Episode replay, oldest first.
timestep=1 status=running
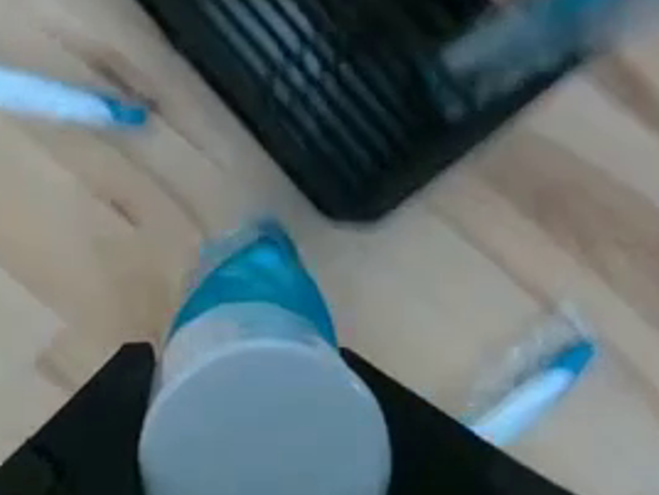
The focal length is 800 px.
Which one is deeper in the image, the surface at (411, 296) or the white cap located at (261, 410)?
That's the surface at (411, 296).
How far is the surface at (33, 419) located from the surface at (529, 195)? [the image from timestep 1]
Somewhere around 7.5 in.
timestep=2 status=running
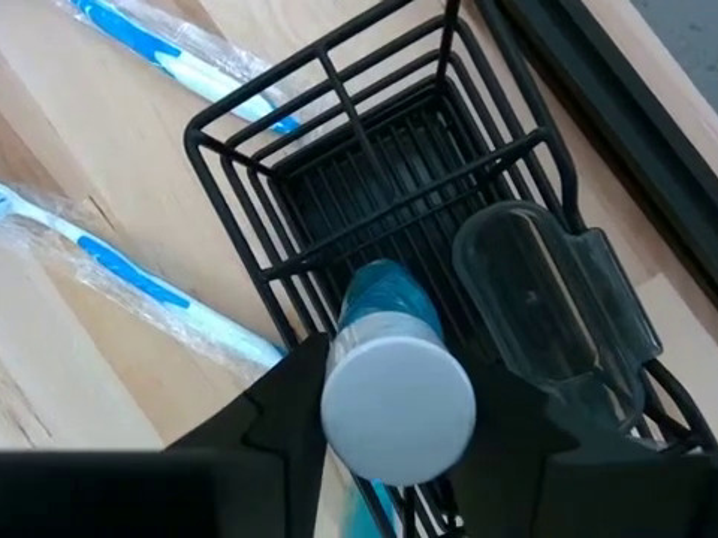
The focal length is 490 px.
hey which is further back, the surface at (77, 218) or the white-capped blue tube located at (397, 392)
That would be the surface at (77, 218).
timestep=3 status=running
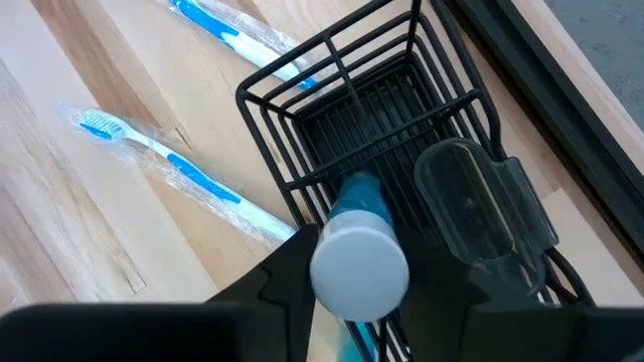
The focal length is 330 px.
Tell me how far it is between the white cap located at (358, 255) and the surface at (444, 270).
I get 0.8 in.
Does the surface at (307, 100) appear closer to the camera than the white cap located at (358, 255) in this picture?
no
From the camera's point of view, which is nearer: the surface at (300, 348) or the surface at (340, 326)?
The surface at (300, 348) is nearer the lens.
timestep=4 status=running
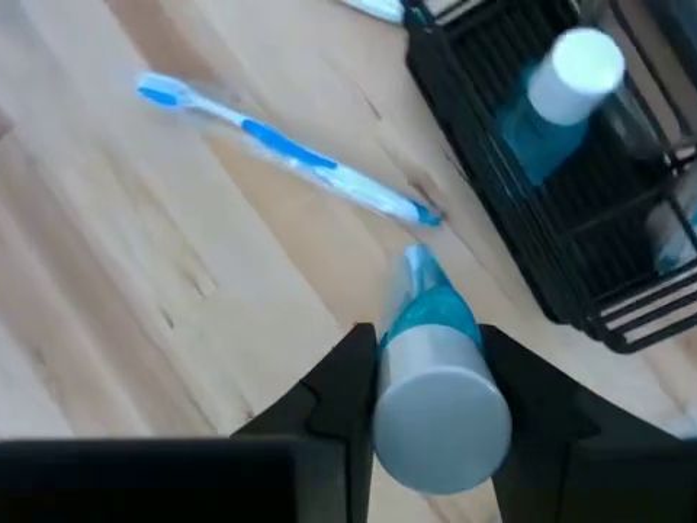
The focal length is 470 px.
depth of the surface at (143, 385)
Approximately 11.2 in.
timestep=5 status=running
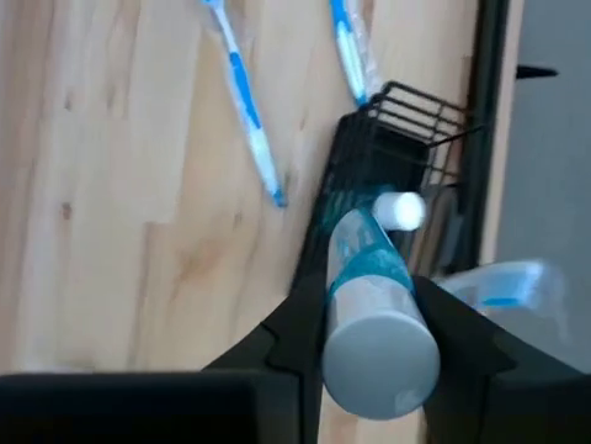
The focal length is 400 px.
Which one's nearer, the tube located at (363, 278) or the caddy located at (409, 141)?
The tube.
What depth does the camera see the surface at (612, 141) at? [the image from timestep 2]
Maybe 7.3 in.
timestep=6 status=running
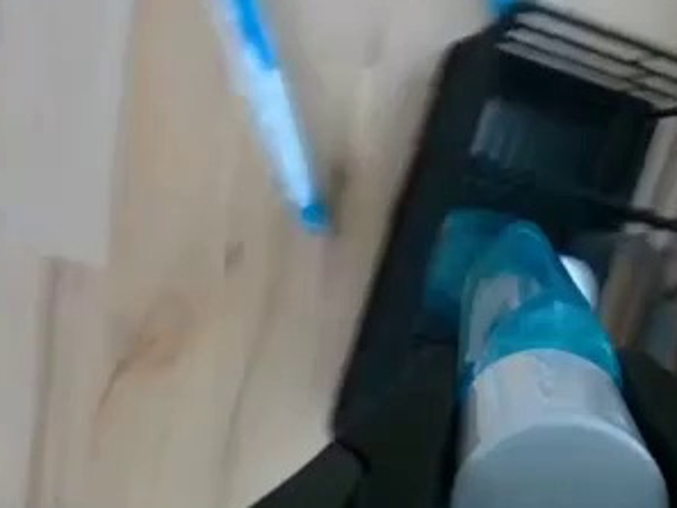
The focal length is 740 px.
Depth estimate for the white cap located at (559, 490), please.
Somewhere near 2.7 in.
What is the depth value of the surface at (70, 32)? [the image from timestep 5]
Roughly 11.5 in.
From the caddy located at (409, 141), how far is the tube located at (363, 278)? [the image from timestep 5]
Close to 10.4 in.
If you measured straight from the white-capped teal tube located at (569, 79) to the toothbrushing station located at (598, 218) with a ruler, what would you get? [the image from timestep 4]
Somewhere around 4.0 in.
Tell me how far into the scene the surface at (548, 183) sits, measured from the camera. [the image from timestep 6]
10.6 in, roughly.
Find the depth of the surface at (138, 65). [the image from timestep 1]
About 10.7 in from the camera.
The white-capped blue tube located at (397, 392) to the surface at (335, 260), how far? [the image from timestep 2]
The distance is about 5.2 in.
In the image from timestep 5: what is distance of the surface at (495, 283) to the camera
Its depth is about 6.4 in.
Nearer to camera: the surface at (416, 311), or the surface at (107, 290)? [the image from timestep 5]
Closer: the surface at (416, 311)
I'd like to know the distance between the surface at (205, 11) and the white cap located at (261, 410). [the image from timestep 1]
About 8.5 in, straight-line.
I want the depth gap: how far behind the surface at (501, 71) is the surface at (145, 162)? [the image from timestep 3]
The surface at (145, 162) is farther by 1.4 in.
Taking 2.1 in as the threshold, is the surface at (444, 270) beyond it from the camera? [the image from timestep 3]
yes
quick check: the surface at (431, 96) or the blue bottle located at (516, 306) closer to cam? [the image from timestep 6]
It's the blue bottle located at (516, 306).
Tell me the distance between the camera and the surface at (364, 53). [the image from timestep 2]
Its depth is about 8.1 in.
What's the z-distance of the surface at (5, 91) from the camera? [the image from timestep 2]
The surface at (5, 91) sits about 8.4 in away.
